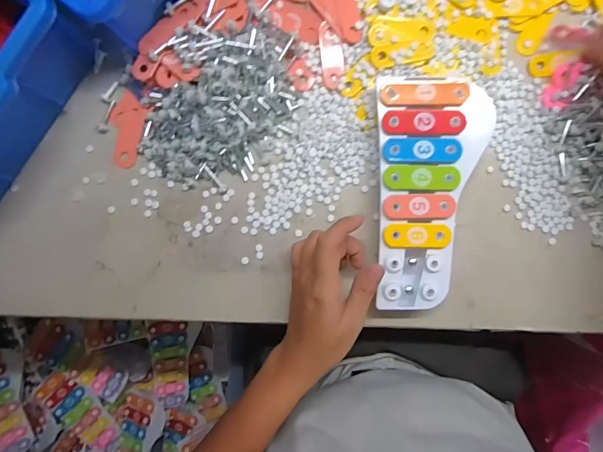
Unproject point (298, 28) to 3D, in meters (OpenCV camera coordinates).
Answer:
(-0.002, -0.207, 0.388)

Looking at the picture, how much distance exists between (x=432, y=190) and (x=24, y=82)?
1.228 feet

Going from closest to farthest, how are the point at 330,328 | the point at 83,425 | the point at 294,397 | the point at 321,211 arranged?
the point at 330,328 < the point at 294,397 < the point at 321,211 < the point at 83,425

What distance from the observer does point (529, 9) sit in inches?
14.71

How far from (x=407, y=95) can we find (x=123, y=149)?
0.975 ft

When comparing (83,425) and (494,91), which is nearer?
(494,91)

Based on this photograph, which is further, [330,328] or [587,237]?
[587,237]

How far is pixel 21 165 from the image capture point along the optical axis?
1.341 feet

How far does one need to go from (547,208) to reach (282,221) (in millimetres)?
284

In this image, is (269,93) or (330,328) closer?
(330,328)

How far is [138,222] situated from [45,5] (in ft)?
0.654

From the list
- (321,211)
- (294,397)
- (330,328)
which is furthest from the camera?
(321,211)

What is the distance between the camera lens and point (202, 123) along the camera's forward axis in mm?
375

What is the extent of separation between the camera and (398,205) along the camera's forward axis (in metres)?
0.351

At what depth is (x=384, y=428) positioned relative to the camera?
0.346 metres

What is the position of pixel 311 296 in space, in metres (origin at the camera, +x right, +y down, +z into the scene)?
(0.009, 0.063, 0.330)

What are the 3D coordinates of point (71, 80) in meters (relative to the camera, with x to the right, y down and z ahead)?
(-0.235, -0.150, 0.396)

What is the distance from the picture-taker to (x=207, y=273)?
40.0 cm

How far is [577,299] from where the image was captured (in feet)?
1.231

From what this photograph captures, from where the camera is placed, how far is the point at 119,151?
406 mm

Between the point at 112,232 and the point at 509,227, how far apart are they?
424 mm

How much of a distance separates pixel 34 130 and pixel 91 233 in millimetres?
117

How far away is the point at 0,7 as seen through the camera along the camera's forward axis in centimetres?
37.3
